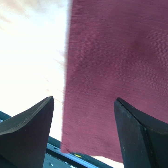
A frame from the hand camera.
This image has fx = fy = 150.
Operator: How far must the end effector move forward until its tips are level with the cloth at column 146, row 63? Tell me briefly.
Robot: 3.8 cm along the approach axis.
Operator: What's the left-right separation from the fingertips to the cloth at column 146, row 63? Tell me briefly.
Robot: 6.8 cm to the right, more or less.
